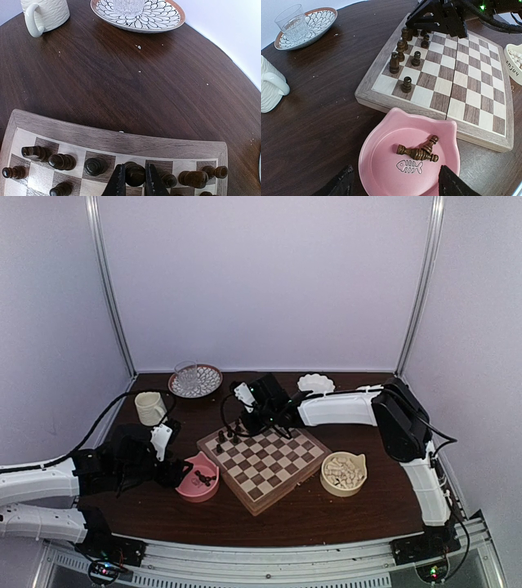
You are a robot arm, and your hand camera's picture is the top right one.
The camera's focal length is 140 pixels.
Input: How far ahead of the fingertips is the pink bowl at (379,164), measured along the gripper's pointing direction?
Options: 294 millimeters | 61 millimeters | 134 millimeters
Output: 61 millimeters
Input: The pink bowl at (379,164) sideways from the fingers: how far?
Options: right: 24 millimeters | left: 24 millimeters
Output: left: 24 millimeters
